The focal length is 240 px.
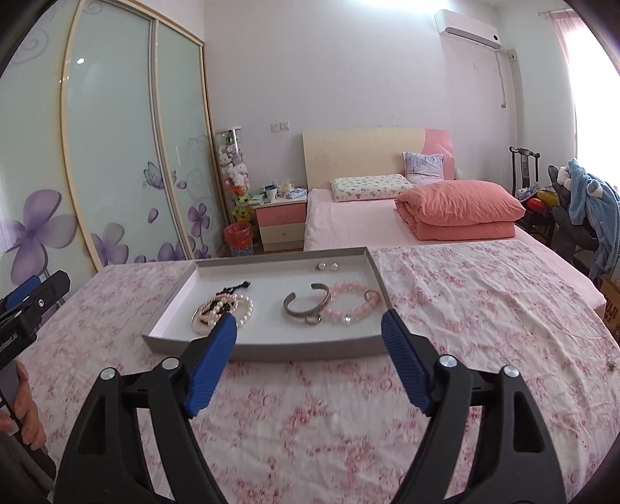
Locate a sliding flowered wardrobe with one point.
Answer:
(97,155)

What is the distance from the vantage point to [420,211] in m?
1.056

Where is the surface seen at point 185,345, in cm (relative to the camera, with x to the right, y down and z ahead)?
(-14.7, 11.1, 24.1)

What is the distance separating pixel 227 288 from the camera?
37.7 cm

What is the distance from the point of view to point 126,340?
0.279 m

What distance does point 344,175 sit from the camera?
2104 mm

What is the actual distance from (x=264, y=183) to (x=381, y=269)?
6.756ft

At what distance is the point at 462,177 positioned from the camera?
2019mm

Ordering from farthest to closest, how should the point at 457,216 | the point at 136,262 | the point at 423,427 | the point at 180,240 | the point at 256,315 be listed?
the point at 180,240 > the point at 136,262 > the point at 457,216 > the point at 256,315 > the point at 423,427

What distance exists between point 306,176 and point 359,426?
6.973 feet

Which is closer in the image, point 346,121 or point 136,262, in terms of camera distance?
point 136,262

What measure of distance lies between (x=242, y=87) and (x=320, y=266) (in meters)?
2.234

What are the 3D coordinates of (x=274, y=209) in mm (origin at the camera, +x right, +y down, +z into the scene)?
(-292, -354, 1999)

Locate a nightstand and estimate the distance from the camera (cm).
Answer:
(279,225), 205.7 cm

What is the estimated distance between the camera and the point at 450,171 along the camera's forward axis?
6.452 feet

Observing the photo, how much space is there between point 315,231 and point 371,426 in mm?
1227

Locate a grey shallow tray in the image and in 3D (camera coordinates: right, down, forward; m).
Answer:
(271, 347), at (-0.039, 0.099, 0.233)

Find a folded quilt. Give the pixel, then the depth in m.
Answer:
(461, 211), 0.994 m

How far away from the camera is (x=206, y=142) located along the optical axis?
194.3cm

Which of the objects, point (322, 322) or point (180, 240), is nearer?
point (322, 322)

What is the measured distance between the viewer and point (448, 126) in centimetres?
189.0

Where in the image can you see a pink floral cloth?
(465,310)

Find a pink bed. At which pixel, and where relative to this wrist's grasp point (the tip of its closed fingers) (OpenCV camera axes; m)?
(368,229), offset (0.331, -0.162, 1.182)
